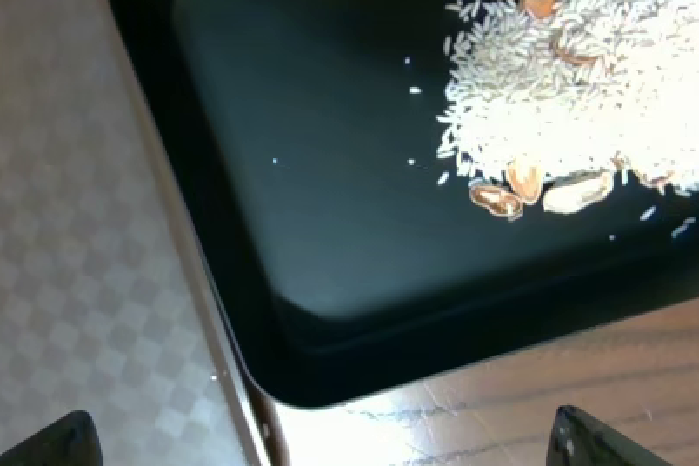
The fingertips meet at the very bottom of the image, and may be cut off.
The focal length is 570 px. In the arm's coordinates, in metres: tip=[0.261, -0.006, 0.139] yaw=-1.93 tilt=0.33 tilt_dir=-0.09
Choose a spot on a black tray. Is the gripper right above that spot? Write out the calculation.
Black tray: at (385, 287)
Where the gripper would land: (346, 297)
Offset right in the image ≈ 0.016 m
Offset up in the image ≈ 0.005 m
Image right, in the arm's axes = (cos(yaw), sin(yaw)) = (cos(-1.93), sin(-1.93)) = (-0.352, -0.936)
Image up, in the arm's axes = (-sin(yaw), cos(yaw)) = (0.936, -0.352)
Move = offset right × image right + offset up × image up = 0.016 × (-0.352, -0.936) + 0.005 × (0.936, -0.352) = (-0.001, -0.017) m
Goal = tip + move = (0.261, -0.006) + (-0.001, -0.017) = (0.260, -0.023) m
Length of the move = √((-0.001)² + (-0.017)²) = 0.017 m
Lined up (within 0.02 m)? 0.017 < 0.02, so yes
